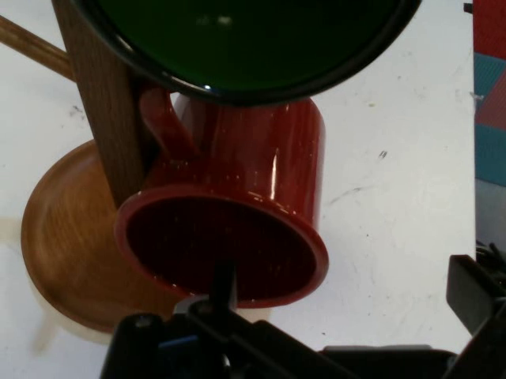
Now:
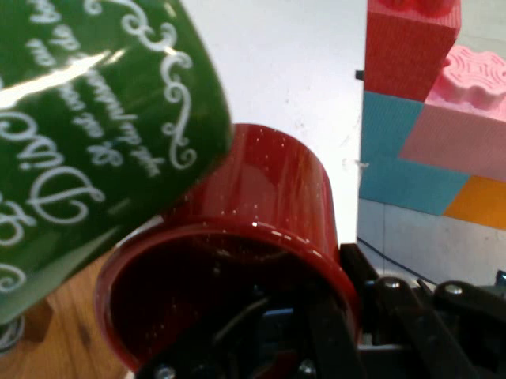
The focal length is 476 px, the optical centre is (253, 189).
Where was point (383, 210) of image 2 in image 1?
hidden
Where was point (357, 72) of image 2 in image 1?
[466, 5]
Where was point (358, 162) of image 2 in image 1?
[472, 93]
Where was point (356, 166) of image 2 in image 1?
[470, 97]
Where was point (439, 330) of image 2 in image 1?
on the gripper
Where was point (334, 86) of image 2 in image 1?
[442, 17]
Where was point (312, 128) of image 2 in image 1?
[421, 57]
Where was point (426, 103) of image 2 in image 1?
out of view
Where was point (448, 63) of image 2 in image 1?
out of view
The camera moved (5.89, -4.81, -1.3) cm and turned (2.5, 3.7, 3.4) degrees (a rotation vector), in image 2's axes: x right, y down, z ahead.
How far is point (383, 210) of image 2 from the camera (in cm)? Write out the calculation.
Match in image 1: hidden, so can't triangulate
Estimated depth ≈ 110.8 cm
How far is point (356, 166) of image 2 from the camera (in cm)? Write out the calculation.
Match in image 1: (470, 97)
Lens distortion: small
Without the rotation = (470, 97) rotated by (-2.5, -3.7, -3.4) degrees = (427, 109)
Disparity in x = 427 - 356 = 71 px
Pixels from centre = 427 - 253 = 174 px
Depth = (focal length × move right - pixels from centre × move ahead) / disparity = (476 × 5.89 - 174 × (-1.3)) / 71 = (2803.64 - (-226.2)) / 71 = 3029.84 / 71 = 42.7 cm
